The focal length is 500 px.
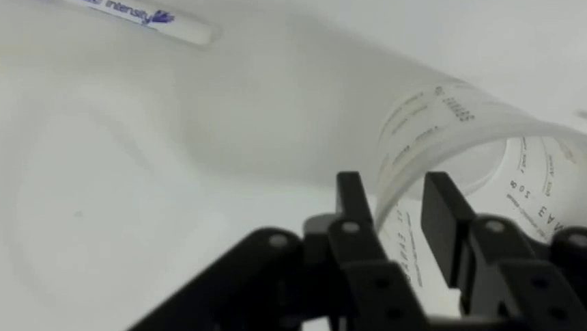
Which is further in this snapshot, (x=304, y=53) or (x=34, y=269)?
(x=34, y=269)

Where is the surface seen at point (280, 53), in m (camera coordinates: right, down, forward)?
(-0.006, -0.054, 0.243)

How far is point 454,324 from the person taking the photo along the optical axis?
3.78 inches

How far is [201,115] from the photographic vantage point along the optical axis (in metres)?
0.257

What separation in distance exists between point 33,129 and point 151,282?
10.8 cm

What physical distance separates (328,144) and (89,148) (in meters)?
0.127

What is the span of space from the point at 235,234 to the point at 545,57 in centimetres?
18.4

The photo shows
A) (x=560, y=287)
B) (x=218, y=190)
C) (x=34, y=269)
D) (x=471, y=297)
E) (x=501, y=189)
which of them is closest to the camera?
(x=560, y=287)

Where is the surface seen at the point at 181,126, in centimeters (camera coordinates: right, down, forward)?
(-5.8, -2.0, 26.0)

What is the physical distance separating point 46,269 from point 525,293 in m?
0.282

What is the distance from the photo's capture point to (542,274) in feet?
0.329

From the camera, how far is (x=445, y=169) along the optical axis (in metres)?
0.259

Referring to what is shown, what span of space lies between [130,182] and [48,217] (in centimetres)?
5.4

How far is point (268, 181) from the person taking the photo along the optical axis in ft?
0.885

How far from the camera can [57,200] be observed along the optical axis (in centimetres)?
28.1

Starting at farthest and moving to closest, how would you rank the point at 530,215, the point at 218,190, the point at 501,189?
the point at 218,190, the point at 501,189, the point at 530,215

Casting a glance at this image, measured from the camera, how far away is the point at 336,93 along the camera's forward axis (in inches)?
9.80

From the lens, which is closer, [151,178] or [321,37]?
[321,37]

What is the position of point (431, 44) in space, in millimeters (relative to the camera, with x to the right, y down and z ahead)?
(66, -58, 237)

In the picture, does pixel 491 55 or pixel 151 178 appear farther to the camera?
pixel 151 178

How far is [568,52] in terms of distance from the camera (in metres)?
0.235

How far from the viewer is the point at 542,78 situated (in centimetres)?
24.1

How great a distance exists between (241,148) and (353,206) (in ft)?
0.428
